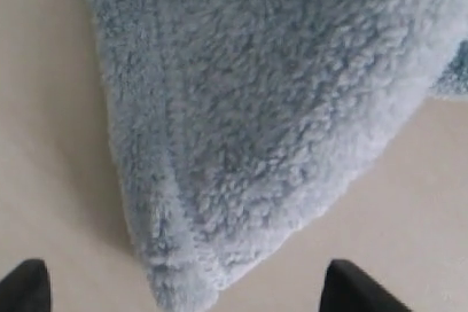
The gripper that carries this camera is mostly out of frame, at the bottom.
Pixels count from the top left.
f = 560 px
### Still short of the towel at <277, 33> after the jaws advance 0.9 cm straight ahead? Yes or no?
yes

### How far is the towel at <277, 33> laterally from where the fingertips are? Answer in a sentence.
Centering the tool tip on the towel at <277, 33> calls for a sideways translation of 1.9 cm to the right.

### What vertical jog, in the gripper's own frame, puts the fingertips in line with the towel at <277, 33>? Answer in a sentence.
In the gripper's frame, the towel at <277, 33> sits relative to its pointing line, up or down, at 5.3 cm up.

